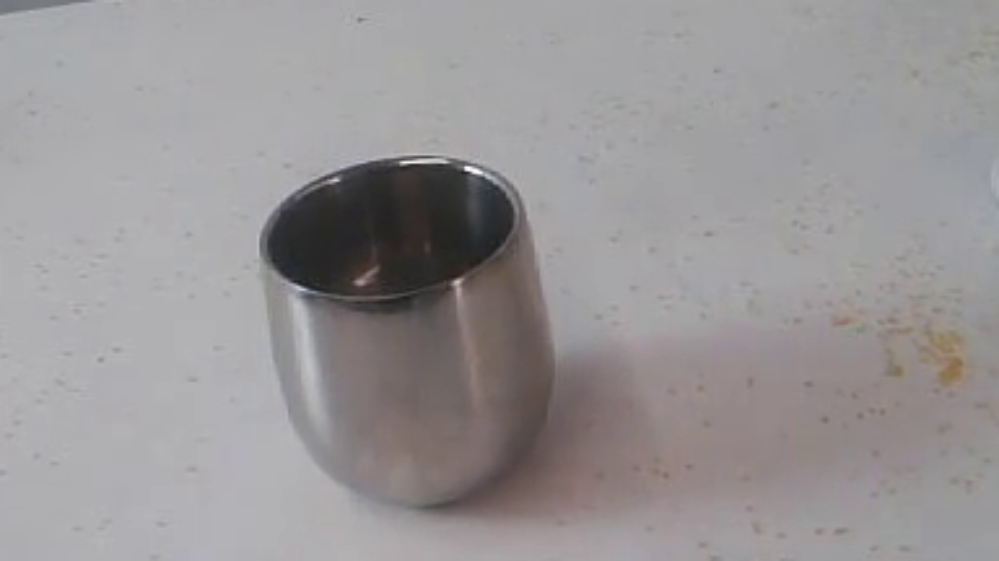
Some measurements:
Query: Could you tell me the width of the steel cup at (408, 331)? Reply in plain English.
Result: In reality, the steel cup at (408, 331) is 7 cm wide.
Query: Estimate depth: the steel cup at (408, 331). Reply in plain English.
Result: The z-distance from the camera to the steel cup at (408, 331) is 30 cm.
